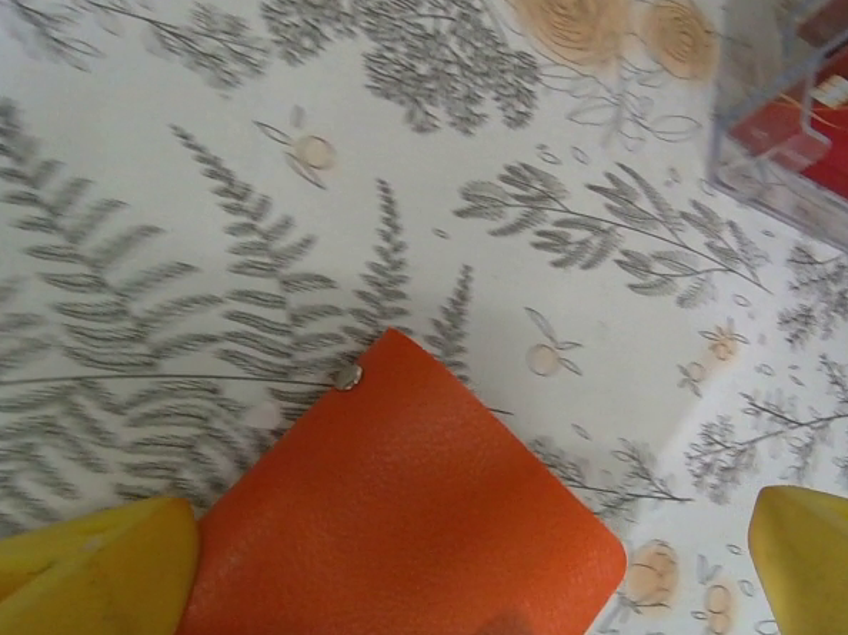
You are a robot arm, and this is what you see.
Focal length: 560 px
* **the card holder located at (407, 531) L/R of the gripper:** left
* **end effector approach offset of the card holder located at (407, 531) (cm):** 0.7
